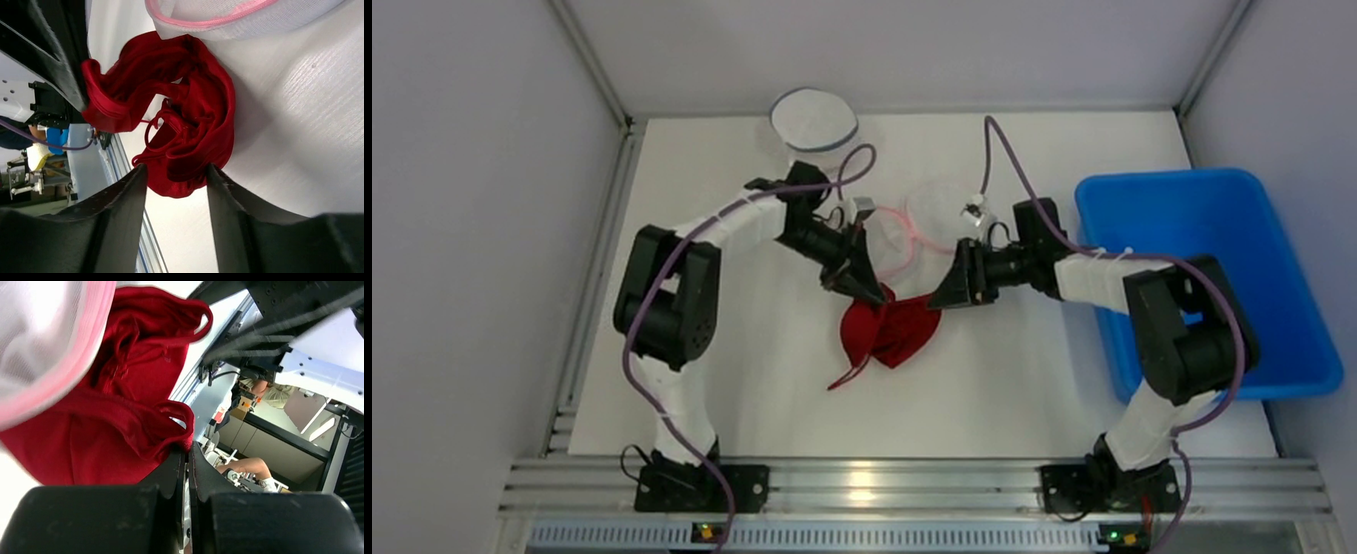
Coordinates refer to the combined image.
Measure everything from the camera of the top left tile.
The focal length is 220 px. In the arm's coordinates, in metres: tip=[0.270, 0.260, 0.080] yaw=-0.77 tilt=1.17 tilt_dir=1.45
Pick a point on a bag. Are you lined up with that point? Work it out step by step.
Bag: pixel (227, 17)
Spot straight below the gripper: (176, 168)
Gap right in the picture: about 0.028 m
Gap up in the picture: about 0.093 m
Picture right, in the arm's axes = (cos(yaw), sin(yaw)) = (cos(-0.77), sin(-0.77)) = (0.718, -0.696)
Picture up, in the arm's axes = (-sin(yaw), cos(yaw)) = (0.696, 0.718)
Move = gap right * picture right + gap up * picture up = 0.028 * (0.718, -0.696) + 0.093 * (0.696, 0.718) = (0.085, 0.047) m
New position = tip + move = (0.270, 0.260) + (0.085, 0.047) = (0.355, 0.307) m
Length of the move = sqrt(0.085^2 + 0.047^2) = 0.097 m
Lined up (within 0.02 m)? 0.097 >= 0.02, so no
